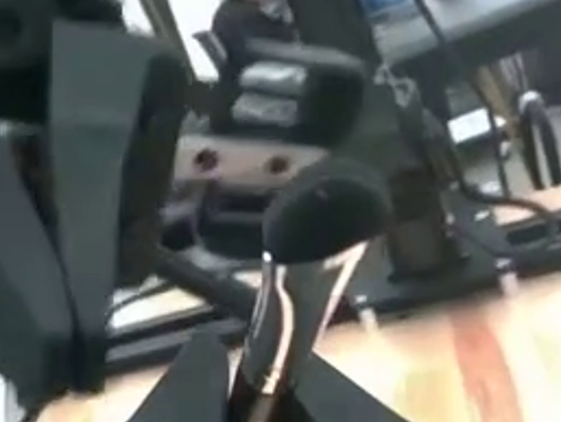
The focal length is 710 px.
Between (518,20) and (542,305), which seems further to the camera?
(518,20)

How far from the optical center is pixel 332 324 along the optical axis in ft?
1.943

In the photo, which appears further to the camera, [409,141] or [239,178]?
[409,141]

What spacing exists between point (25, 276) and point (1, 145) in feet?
0.098

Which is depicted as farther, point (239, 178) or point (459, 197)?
point (459, 197)

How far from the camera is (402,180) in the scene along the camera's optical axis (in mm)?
553

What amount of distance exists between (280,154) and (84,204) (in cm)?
8.3

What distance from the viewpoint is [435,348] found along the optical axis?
0.511 meters

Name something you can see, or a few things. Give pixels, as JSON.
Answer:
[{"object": "brush", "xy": [295, 267]}]

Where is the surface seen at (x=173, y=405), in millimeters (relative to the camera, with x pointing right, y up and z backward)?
(-12, -22, -77)

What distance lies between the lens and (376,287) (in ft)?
1.942

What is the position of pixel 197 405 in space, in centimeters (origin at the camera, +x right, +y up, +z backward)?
(-0.9, -2.2, -7.8)

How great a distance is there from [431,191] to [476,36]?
0.447 m

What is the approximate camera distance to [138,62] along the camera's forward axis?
0.509ft

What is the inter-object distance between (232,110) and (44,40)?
0.054m

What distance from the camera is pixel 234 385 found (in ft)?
0.284

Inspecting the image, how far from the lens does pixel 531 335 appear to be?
49.0 centimetres

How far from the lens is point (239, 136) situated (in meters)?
0.187
